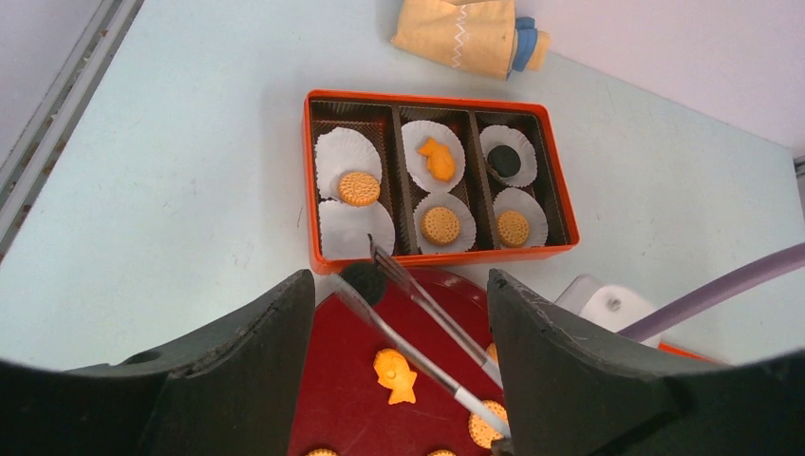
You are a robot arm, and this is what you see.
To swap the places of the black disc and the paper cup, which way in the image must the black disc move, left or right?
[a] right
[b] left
b
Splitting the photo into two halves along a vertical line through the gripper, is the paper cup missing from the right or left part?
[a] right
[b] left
a
